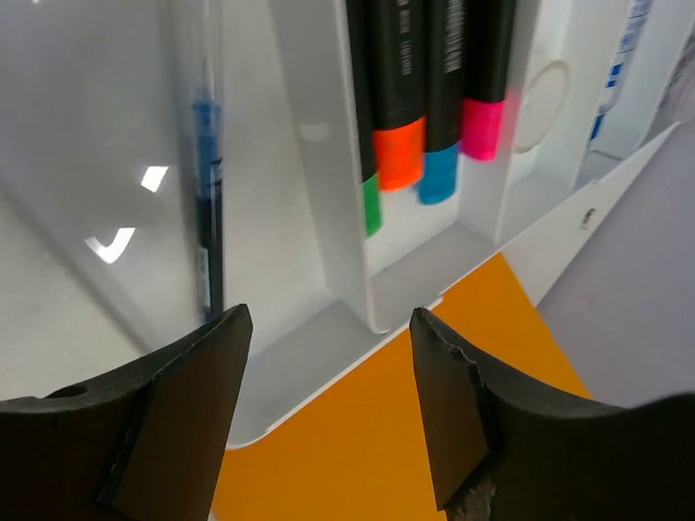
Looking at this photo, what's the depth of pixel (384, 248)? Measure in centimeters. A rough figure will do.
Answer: Depth: 25 centimeters.
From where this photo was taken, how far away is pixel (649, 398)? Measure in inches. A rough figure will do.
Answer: I'd estimate 17 inches.
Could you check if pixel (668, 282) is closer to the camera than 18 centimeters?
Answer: No.
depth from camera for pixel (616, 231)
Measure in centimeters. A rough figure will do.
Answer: That's 50 centimeters.
